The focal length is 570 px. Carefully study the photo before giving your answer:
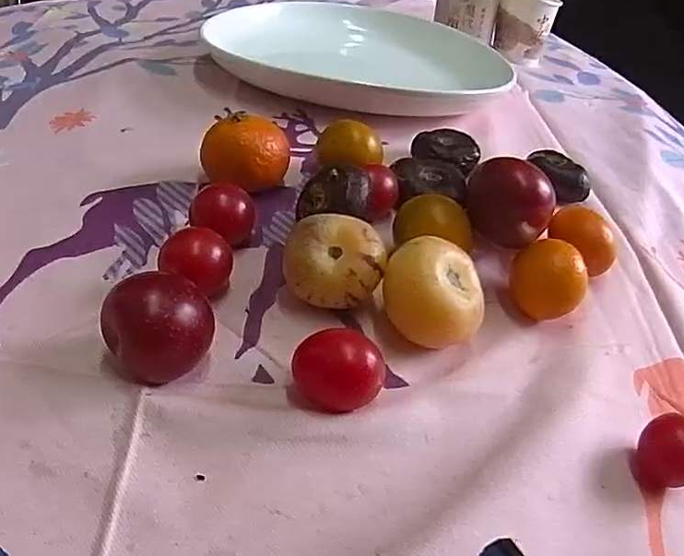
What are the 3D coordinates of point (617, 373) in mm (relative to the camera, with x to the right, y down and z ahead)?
(124, 36, 230)

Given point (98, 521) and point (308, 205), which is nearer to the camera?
point (98, 521)

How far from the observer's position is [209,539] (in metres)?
0.15

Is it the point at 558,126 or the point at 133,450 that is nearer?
the point at 133,450

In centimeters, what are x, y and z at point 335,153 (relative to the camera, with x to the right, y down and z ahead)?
(-0.2, -6.5, 29.3)

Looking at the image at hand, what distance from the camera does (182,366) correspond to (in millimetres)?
183

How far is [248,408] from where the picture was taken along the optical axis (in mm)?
188

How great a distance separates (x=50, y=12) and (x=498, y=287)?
0.61 meters

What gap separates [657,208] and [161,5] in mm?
549

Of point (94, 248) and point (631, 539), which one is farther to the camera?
point (94, 248)

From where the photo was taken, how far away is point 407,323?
0.21 m

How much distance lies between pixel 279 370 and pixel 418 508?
7.3 centimetres

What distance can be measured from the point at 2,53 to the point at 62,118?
22.1 cm

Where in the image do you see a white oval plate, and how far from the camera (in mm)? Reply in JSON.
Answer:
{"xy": [357, 59], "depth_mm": 480}

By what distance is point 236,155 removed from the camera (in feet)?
0.89

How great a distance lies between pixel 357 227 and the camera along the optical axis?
8.85 inches

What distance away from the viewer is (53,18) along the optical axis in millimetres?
552

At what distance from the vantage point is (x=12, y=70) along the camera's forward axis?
42.8 centimetres
